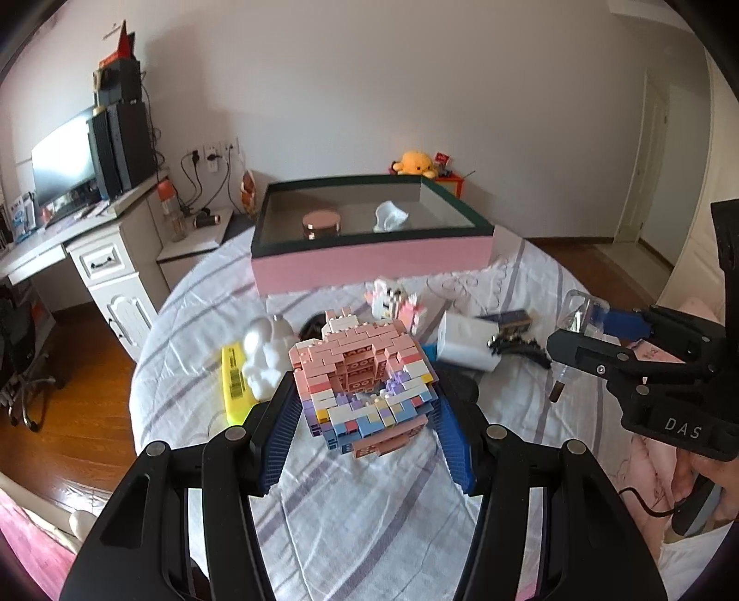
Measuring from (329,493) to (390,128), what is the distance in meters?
1.432

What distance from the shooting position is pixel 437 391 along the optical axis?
99mm

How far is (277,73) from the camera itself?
894 millimetres

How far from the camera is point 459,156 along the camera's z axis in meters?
1.358

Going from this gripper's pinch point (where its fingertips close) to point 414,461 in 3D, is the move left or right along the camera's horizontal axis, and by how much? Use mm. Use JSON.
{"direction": "right", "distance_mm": 34}

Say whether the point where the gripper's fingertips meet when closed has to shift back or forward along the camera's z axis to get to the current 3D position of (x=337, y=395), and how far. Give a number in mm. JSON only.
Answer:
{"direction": "back", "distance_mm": 35}

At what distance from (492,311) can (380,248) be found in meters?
0.135

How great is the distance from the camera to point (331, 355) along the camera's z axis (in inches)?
4.11

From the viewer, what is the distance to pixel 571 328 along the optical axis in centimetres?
13.5

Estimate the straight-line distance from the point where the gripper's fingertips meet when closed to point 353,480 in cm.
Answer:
7.8

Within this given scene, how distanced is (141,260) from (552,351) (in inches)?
44.96

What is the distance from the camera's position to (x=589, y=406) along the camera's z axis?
0.582ft

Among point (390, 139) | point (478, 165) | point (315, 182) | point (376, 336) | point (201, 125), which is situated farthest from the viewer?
point (478, 165)

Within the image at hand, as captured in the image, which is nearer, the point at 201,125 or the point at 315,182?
the point at 315,182

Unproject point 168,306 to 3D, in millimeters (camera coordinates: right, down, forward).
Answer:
(-228, 2, 279)

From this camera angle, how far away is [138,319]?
2.884ft

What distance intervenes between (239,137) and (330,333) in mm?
1315

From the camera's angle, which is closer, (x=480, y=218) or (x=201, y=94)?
(x=480, y=218)

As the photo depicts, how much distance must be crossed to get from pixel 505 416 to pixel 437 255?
0.625 feet

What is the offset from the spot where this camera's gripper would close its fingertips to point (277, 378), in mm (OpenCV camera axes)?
(-56, 15, 48)

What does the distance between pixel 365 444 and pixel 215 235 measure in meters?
1.151

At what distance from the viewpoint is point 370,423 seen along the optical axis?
0.087 meters

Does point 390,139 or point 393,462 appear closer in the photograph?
point 393,462

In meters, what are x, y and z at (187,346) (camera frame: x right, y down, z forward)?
(-0.164, 0.040, 0.230)

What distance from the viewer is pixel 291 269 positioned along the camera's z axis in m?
0.283

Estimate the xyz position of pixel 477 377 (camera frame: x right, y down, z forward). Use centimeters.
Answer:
(9.4, 6.0, 21.3)

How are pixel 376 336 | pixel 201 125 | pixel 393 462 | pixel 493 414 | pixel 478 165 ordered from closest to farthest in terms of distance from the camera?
pixel 376 336 → pixel 393 462 → pixel 493 414 → pixel 201 125 → pixel 478 165
